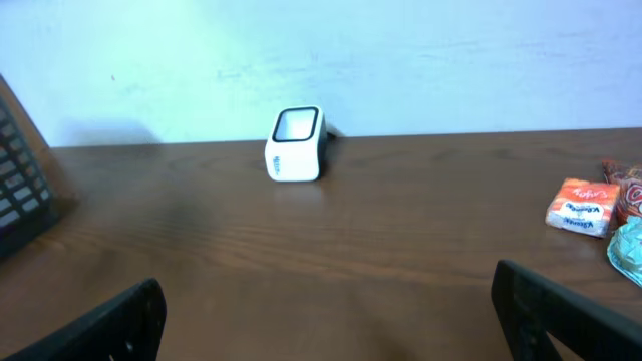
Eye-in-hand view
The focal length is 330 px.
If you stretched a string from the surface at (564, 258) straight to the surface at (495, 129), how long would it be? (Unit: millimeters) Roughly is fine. 299
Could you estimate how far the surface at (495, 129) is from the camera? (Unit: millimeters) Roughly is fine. 569
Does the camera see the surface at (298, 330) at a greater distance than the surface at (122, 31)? Nope.
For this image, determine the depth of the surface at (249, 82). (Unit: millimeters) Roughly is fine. 648
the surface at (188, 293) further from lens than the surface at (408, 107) Nope.
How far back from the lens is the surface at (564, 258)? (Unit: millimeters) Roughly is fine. 329
